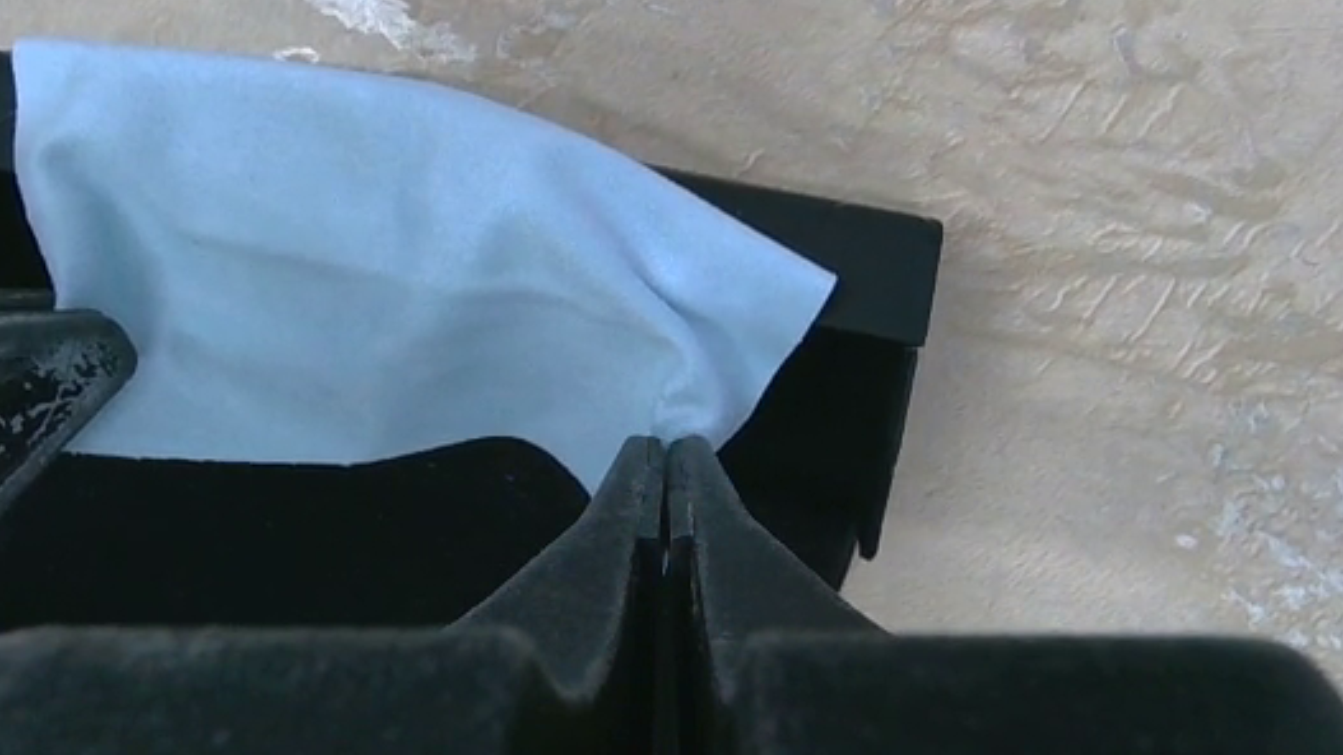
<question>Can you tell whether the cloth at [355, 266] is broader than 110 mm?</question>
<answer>No.</answer>
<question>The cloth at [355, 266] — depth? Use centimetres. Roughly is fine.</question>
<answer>Approximately 15 cm.</answer>
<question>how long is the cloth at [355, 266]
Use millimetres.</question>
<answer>Roughly 120 mm.</answer>
